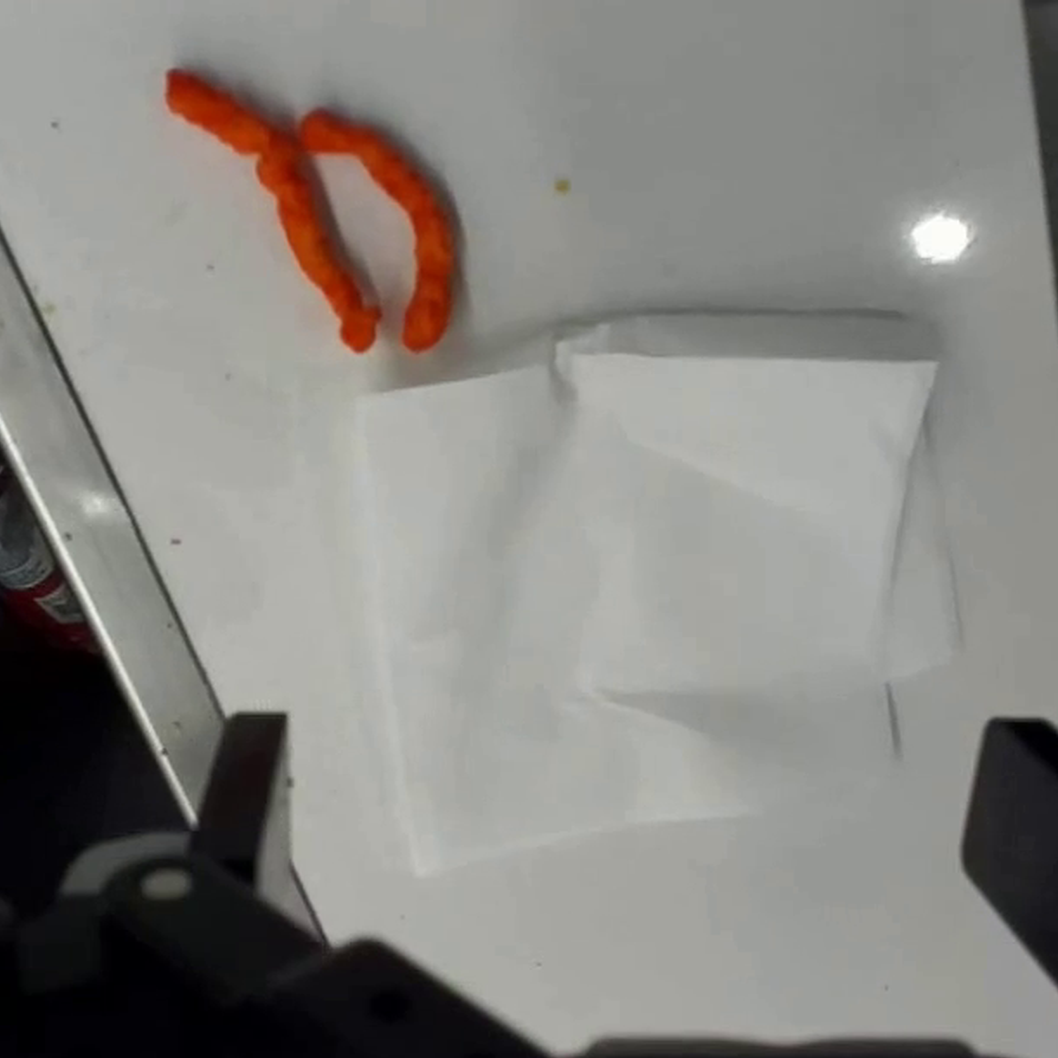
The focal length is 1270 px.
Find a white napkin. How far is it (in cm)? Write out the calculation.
Position in the image: (643, 577)
Edge pixels: (375, 623), (936, 520)
Apparent span = sqrt((936 - 375)**2 + (623 - 520)**2) = 570 px
Actual span ~ 13.1 cm
Depth = focal length * actual span / apparent span = 1270 * 13.1 / 570 = 29.2 cm
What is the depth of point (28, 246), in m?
0.246
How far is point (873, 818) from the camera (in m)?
0.324
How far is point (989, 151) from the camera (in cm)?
26.1
